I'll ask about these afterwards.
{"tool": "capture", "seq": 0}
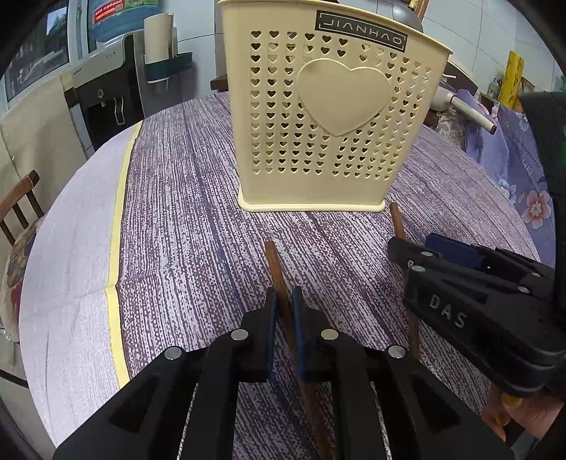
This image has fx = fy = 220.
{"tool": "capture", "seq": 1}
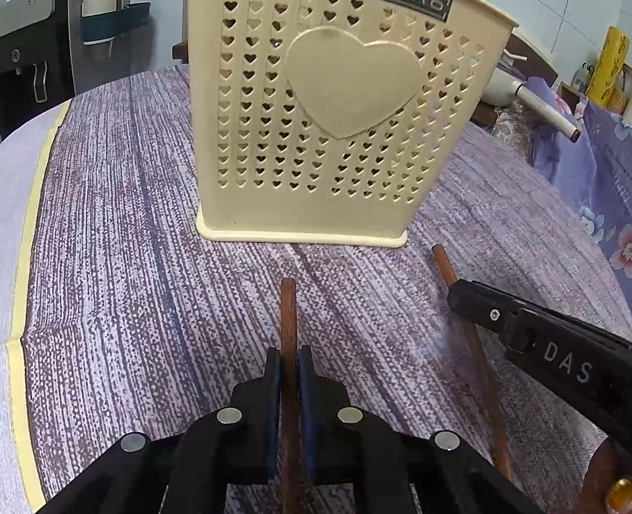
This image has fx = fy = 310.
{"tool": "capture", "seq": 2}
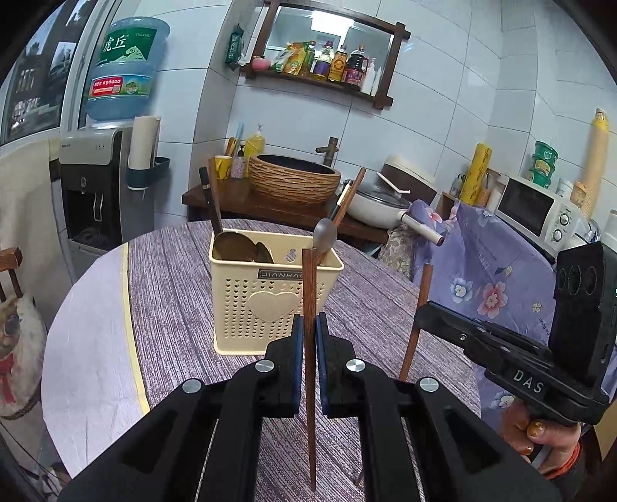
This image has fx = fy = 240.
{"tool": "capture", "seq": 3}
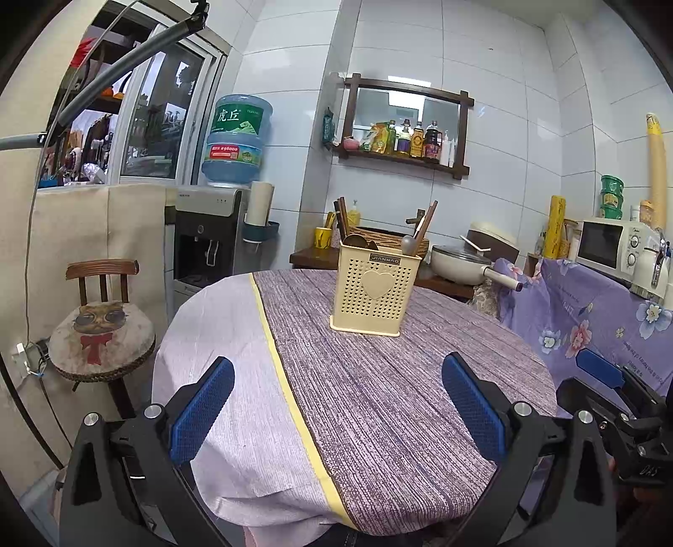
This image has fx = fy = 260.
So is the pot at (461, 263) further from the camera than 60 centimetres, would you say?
yes

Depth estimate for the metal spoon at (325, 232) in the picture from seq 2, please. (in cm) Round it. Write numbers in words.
twenty-seven centimetres

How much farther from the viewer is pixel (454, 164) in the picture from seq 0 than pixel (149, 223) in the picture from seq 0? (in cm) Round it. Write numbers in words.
twelve centimetres

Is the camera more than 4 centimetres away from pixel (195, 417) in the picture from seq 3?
yes

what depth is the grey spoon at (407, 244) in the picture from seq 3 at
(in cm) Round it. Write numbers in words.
forty-five centimetres

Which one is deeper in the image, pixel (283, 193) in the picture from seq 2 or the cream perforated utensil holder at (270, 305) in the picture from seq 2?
pixel (283, 193) in the picture from seq 2

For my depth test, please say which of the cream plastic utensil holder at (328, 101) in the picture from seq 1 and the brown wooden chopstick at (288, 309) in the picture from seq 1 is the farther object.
the brown wooden chopstick

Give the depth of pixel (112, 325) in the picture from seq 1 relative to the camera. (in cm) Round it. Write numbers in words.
twelve centimetres

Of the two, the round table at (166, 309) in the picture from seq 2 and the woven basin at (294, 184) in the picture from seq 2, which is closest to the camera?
the round table

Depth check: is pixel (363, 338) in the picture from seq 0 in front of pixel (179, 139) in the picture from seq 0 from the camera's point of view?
yes

